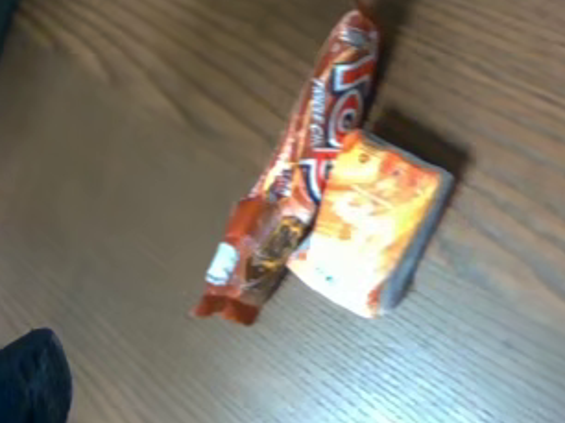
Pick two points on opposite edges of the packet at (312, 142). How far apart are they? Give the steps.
Physical size: about 15.6 cm
Edges: (219, 313), (375, 28)
Apparent size = sqrt((375 - 219)^2 + (313 - 28)^2) = 325 px
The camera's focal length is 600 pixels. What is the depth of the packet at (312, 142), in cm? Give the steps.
Distance = focal length * physical size / apparent size = 600 * 15.6 / 325 = 28.8 cm
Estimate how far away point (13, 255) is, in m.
0.40
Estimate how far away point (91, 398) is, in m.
0.36
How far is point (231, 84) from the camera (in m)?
0.35
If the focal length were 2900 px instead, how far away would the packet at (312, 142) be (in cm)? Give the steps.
Distance = focal length * physical size / apparent size = 2900 * 15.6 / 325 = 139.2 cm
